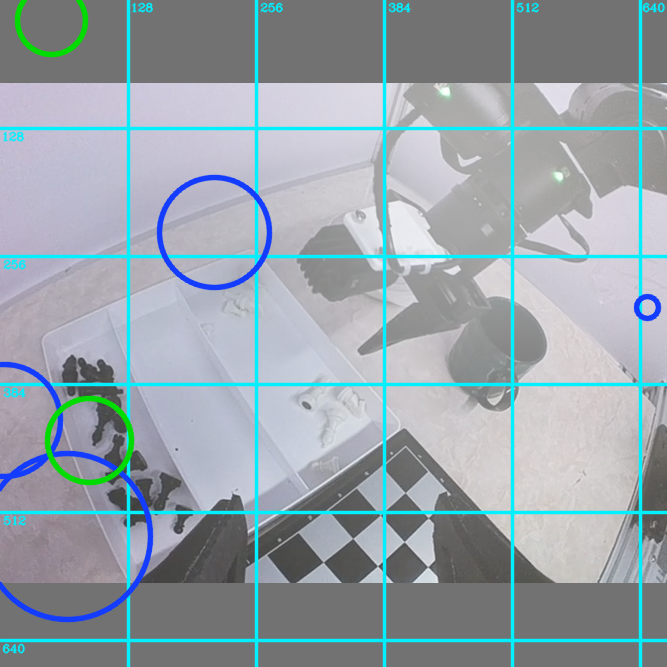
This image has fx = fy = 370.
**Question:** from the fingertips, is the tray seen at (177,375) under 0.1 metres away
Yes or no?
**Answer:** no

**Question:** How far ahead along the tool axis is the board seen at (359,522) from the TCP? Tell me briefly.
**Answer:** 0.12 metres forward.

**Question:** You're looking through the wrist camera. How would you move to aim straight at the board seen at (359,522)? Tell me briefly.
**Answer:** It needs 0.02 metres to the right and 0.18 metres down.

